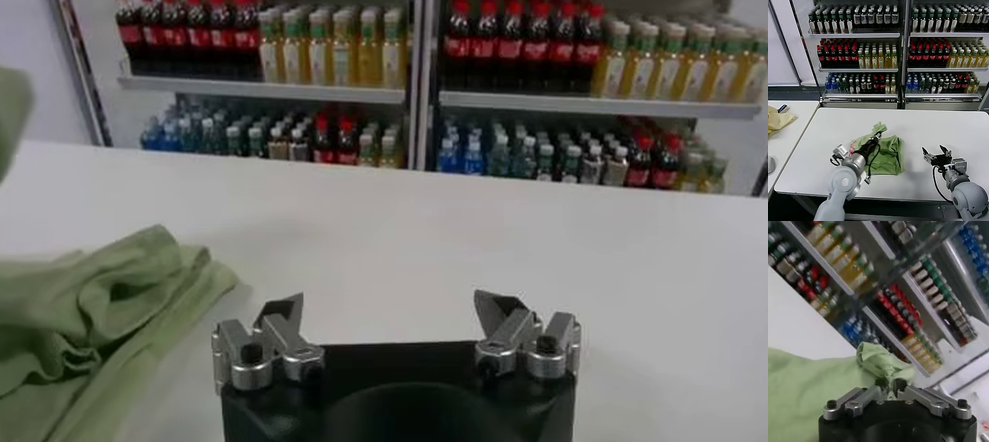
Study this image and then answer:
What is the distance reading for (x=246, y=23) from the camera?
4.295 ft

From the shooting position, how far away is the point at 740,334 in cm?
31.5

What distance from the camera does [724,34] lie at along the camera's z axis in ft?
3.75

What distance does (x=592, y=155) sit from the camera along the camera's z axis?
1301mm

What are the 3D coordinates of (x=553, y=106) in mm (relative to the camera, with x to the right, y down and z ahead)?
(472, -318, 1242)

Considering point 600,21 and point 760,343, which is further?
point 600,21

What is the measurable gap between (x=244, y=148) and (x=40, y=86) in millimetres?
1405

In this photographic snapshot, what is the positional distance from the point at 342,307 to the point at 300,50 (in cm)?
113.7

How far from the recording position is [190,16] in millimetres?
1323

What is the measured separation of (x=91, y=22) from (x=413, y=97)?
3.330 ft

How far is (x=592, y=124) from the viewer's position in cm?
145.5

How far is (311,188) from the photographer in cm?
52.5

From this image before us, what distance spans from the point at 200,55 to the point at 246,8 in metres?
0.20

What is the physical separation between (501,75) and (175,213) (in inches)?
41.54

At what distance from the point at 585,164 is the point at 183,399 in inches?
50.66

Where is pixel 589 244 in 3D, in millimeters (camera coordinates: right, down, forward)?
(198, 23, 423)

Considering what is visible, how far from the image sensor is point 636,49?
1184 mm

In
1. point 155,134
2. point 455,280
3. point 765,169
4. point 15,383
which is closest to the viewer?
point 15,383

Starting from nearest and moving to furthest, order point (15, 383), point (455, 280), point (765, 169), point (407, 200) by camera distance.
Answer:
1. point (15, 383)
2. point (455, 280)
3. point (407, 200)
4. point (765, 169)

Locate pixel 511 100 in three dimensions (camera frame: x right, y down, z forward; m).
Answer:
(0.357, -0.334, 1.253)

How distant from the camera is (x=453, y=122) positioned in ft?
4.88

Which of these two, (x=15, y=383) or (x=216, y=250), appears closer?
(x=15, y=383)
